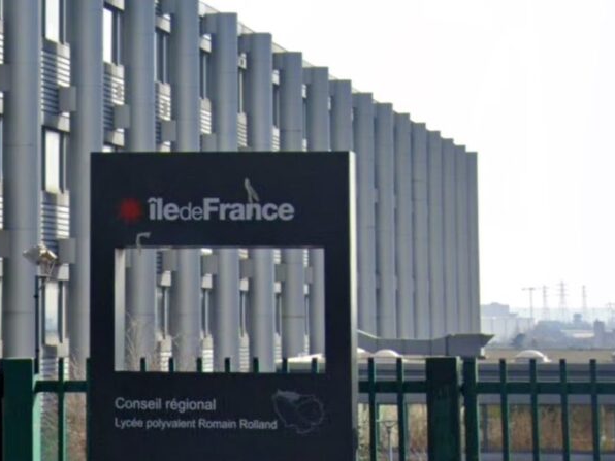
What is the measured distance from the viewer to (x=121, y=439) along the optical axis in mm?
11838

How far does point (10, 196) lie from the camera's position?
4506 cm

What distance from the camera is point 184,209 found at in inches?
466

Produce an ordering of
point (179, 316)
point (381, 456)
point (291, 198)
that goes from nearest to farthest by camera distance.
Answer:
point (291, 198) < point (381, 456) < point (179, 316)

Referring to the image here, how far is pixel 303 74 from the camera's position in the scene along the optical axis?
76263 mm

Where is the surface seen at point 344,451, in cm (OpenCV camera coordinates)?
(28, 167, 1156)

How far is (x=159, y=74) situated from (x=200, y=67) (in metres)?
5.01

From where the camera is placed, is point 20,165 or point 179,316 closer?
point 20,165

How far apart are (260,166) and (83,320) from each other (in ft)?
124

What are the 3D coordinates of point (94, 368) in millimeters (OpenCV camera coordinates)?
(-1655, 1074, 11927)

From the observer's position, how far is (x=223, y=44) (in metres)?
63.2

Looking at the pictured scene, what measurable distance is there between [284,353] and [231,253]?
8996 millimetres

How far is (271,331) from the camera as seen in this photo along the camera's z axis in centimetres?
6597

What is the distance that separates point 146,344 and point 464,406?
4035cm

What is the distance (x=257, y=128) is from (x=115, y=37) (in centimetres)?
1344

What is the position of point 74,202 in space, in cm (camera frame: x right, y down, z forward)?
(-741, -89, 4888)

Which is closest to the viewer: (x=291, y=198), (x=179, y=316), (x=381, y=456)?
(x=291, y=198)

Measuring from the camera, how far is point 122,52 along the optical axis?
54522 mm

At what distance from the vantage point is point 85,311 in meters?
49.0

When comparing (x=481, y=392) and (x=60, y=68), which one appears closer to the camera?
(x=481, y=392)

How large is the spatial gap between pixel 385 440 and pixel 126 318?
14195 mm

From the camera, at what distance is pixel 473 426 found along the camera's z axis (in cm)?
1189

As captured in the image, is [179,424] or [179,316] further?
[179,316]
